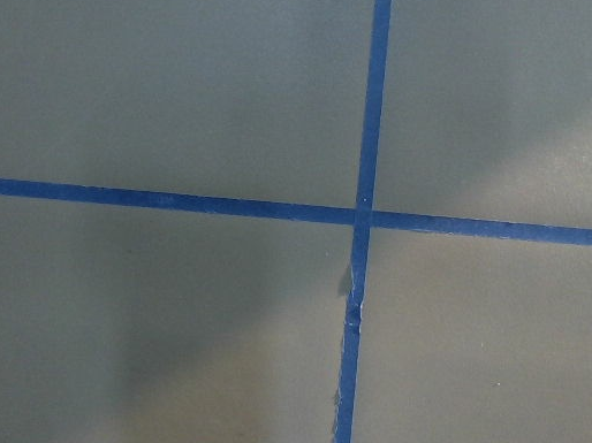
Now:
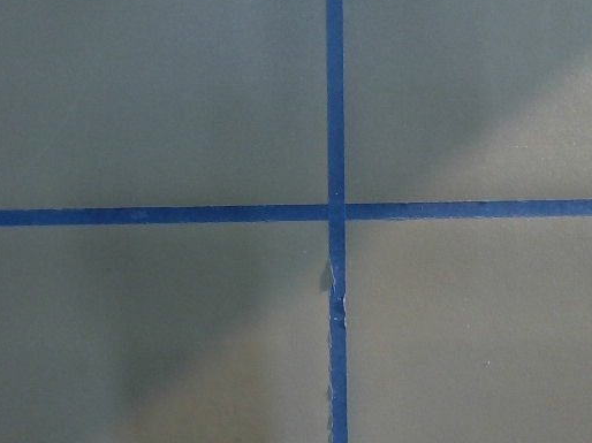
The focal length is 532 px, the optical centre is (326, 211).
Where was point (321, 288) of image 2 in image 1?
[340, 292]
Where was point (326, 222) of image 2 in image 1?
[352, 227]
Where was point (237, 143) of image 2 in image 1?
[271, 138]
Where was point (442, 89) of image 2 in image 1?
[481, 106]
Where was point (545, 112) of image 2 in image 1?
[581, 139]
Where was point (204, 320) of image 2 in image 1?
[219, 312]
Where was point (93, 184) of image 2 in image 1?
[123, 165]
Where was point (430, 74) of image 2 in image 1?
[470, 90]
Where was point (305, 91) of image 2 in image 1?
[344, 94]
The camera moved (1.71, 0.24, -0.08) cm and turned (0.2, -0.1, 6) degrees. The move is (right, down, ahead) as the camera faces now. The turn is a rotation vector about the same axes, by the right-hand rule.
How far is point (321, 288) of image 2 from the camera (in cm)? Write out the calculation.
In image 1: (340, 292)
Lens distortion: small
With the camera's turn undone = (340, 292) rotated by (-0.2, 0.1, -6) degrees = (349, 292)
Parallax in x = 349 − 321 = 28 px
Pixels from centre = 349 − 326 = 23 px
Depth = (focal length × move right − pixels from centre × move ahead) / parallax = (532 × 1.71 − 23 × (-0.08)) / 28 = (909.72 − (-1.84)) / 28 = 911.56 / 28 = 32.6 cm
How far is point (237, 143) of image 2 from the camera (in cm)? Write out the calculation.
In image 1: (271, 138)
Lens distortion: small
With the camera's turn undone = (271, 138) rotated by (-0.2, 0.1, -6) degrees = (265, 146)
Parallax in x = 265 − 237 = 28 px
Pixels from centre = 265 − 326 = -61 px
Depth = (focal length × move right − pixels from centre × move ahead) / parallax = (532 × 1.71 − (-61) × (-0.08)) / 28 = (909.72 − 4.88) / 28 = 904.84 / 28 = 32.3 cm
